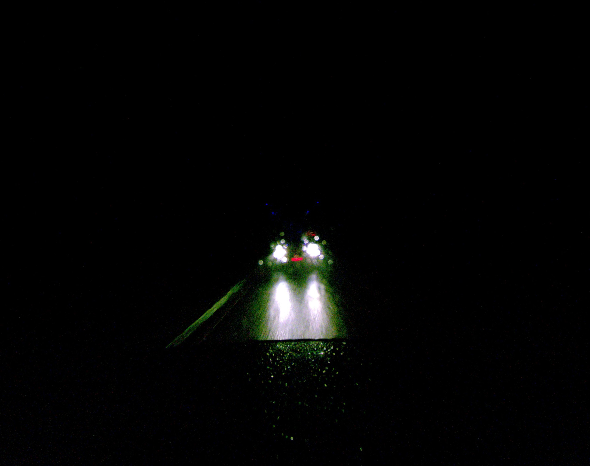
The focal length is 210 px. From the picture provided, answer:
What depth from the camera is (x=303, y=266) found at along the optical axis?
948cm

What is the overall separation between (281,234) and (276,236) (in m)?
13.3

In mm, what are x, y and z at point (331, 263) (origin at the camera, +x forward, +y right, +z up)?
(11250, 1898, -1532)

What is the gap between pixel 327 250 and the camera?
63.7ft

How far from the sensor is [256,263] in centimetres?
1184

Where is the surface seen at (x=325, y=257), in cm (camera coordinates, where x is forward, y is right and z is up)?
(1408, 202, -152)

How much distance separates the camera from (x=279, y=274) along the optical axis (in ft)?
29.3

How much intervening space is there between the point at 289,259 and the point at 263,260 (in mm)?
4185

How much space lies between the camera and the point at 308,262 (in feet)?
32.5

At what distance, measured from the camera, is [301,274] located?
8.72 metres

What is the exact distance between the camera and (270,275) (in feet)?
28.4

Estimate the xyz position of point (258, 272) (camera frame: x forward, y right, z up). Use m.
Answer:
(9.33, -1.68, -1.67)

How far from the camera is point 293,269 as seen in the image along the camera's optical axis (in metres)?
9.84

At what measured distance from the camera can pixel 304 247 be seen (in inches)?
415
